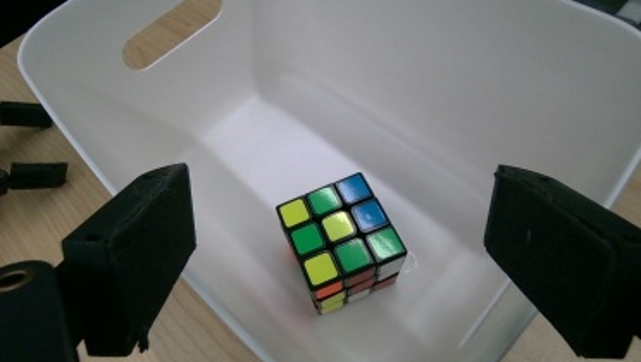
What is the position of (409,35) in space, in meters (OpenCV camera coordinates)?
(0.055, -0.090, 0.231)

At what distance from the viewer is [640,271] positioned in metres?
0.065

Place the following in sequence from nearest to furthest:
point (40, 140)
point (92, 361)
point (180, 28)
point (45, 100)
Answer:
point (45, 100) → point (92, 361) → point (40, 140) → point (180, 28)

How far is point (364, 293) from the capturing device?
0.238m

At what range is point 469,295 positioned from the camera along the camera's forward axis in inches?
9.64

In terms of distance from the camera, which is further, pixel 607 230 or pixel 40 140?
pixel 40 140

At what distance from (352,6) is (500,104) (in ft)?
0.373

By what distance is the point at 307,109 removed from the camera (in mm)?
328

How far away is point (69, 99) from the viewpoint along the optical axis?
0.697 feet

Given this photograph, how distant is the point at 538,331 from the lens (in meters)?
0.232

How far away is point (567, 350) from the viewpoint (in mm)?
226

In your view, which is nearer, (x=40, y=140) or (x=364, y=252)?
(x=364, y=252)

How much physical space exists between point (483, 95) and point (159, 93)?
222mm

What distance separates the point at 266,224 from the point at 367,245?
3.99 inches

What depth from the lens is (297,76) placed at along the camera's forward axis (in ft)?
1.110

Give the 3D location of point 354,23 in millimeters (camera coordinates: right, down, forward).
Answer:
(23, -109, 257)

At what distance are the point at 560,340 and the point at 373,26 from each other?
22.6cm
